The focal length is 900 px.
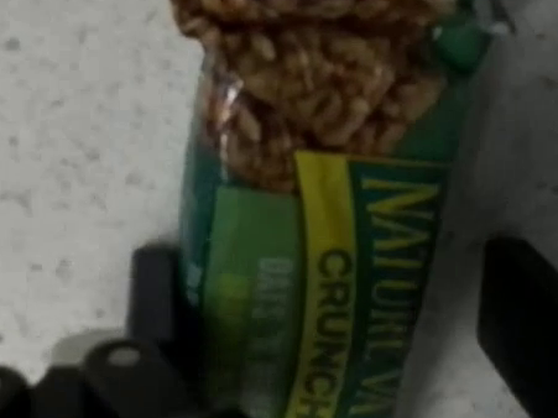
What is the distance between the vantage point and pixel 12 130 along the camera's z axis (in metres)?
0.153

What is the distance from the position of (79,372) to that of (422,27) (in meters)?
0.068

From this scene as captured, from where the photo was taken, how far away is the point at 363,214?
14.0 cm

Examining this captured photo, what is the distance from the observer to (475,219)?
0.169 m

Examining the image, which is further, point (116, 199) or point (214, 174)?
point (116, 199)

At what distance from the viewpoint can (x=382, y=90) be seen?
0.134m

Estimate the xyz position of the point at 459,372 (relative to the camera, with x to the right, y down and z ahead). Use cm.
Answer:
(3.4, 3.1, 18.0)

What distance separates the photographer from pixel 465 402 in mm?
182

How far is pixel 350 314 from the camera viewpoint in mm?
147

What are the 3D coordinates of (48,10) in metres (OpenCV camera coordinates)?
(-0.038, -0.033, 0.146)

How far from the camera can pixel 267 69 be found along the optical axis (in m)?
0.131

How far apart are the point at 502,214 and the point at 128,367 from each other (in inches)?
3.17

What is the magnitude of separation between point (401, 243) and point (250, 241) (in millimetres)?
24

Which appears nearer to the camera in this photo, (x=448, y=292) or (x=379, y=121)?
(x=379, y=121)

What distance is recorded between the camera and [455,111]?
13.8cm

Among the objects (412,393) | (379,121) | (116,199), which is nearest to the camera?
(379,121)

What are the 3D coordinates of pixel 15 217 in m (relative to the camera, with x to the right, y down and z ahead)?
(-0.047, 0.001, 0.158)

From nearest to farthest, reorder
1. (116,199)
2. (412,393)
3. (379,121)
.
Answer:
1. (379,121)
2. (116,199)
3. (412,393)

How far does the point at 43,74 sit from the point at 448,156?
0.068 meters

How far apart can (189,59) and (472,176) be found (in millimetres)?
55

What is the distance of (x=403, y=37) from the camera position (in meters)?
0.132
